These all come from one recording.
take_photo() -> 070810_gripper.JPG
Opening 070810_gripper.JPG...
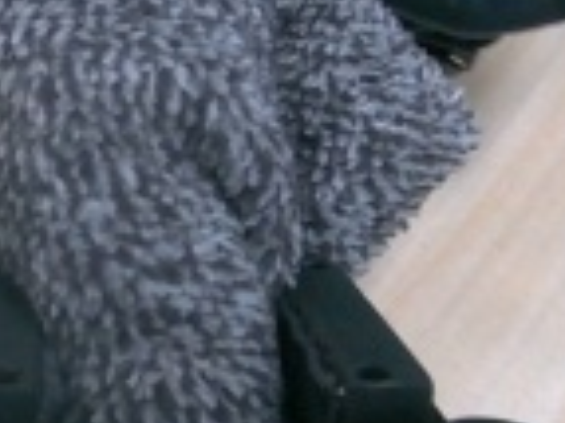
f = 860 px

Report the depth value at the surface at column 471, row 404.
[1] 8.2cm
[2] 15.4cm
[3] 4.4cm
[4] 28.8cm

2

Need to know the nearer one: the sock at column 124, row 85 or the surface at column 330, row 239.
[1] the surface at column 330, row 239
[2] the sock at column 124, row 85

2

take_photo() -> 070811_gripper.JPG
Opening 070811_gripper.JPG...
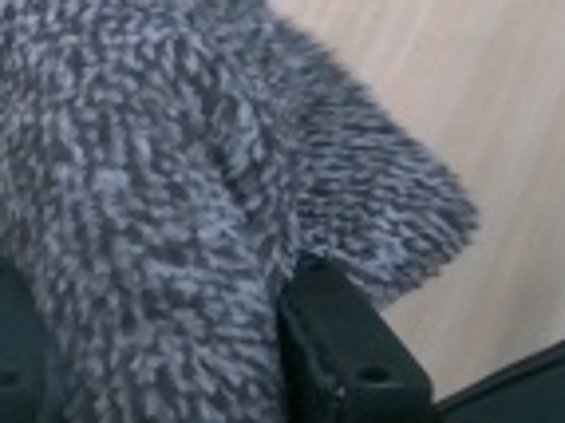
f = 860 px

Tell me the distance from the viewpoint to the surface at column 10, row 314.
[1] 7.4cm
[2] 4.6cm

1

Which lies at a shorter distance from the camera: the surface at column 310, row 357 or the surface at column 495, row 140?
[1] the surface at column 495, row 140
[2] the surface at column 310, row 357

2

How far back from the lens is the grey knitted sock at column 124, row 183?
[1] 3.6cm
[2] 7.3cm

2

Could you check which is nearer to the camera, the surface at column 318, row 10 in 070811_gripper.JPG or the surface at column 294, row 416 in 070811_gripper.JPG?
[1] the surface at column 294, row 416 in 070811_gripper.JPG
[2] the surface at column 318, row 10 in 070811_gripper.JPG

1

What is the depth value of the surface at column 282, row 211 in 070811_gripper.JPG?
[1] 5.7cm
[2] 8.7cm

2

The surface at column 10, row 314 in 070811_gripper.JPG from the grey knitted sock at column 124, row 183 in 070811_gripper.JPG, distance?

1.6cm

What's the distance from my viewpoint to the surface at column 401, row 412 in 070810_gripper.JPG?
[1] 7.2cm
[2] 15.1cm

1

